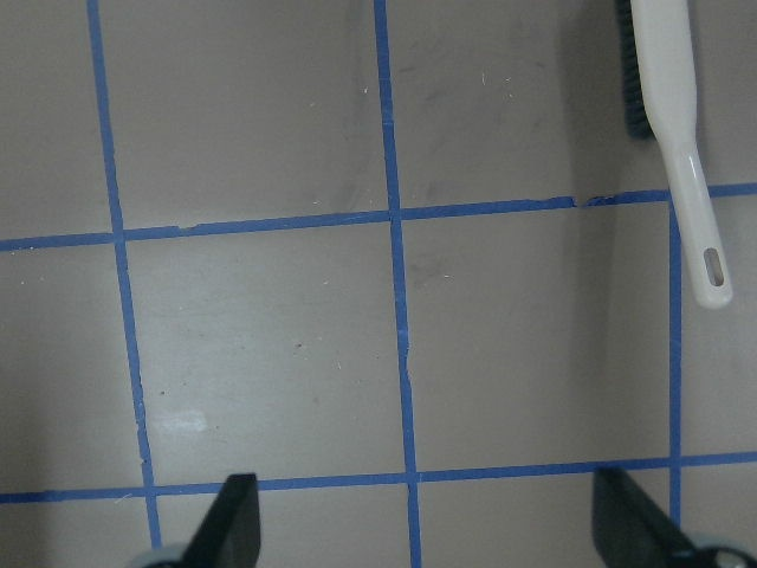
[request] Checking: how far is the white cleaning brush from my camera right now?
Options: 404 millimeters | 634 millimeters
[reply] 404 millimeters
